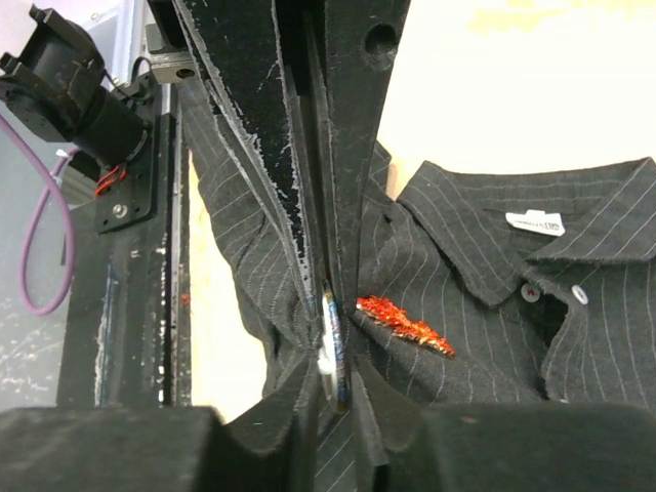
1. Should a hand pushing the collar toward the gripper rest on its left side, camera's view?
no
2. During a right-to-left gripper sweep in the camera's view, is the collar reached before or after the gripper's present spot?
before
